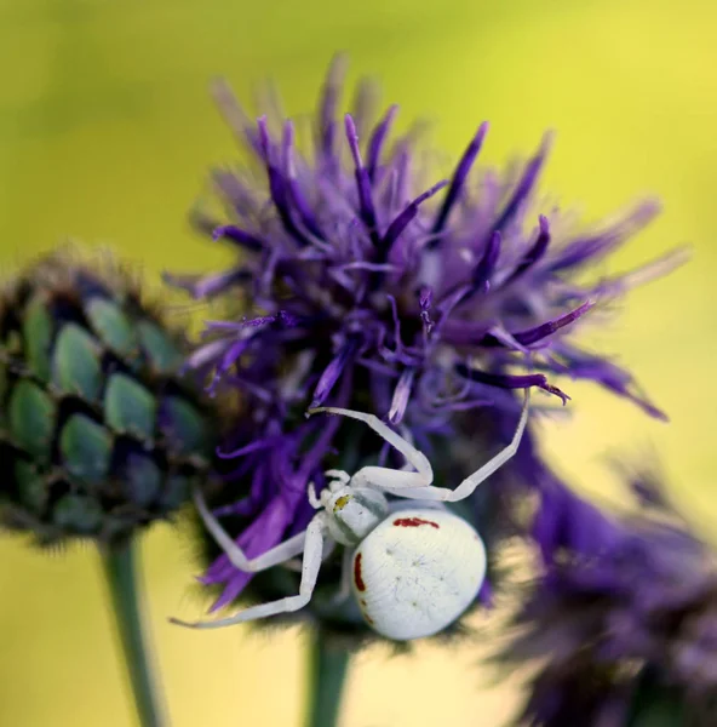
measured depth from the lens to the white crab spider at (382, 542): 7 cm
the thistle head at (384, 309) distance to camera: 8 cm
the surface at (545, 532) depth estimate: 8 cm
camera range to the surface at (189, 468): 8 cm
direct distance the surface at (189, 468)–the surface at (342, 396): 1 cm
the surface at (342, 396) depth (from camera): 8 cm
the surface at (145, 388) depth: 8 cm
